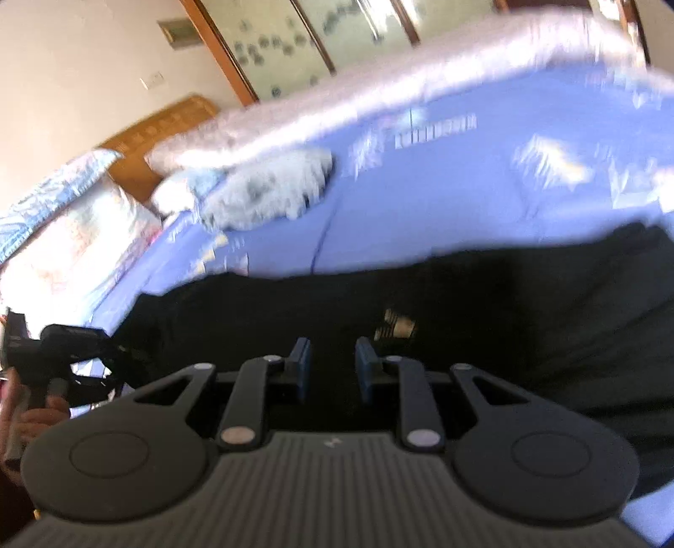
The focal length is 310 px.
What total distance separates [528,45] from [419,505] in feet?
3.274

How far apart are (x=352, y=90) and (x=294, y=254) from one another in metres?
0.775

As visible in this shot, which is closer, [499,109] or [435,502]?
[435,502]

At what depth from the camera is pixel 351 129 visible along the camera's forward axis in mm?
839

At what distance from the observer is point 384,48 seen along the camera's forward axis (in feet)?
5.787

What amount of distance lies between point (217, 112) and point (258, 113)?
50.0 cm

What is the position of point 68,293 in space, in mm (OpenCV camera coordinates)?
(-679, 64, 594)

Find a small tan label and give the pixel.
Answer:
(396, 327)

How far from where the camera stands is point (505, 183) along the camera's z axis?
0.336 meters

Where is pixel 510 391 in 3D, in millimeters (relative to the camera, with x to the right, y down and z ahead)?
(48, 33, 70)

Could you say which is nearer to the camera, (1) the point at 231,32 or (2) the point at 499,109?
(2) the point at 499,109

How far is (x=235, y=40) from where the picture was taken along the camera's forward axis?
1773 mm

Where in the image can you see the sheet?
[442,189]

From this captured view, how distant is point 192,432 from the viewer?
0.053m

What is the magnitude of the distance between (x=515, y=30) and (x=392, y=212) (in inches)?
30.59

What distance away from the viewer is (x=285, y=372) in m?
0.091

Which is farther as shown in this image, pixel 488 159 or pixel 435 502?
pixel 488 159

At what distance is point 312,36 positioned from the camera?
1.748 m

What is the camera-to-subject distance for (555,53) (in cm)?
55.3
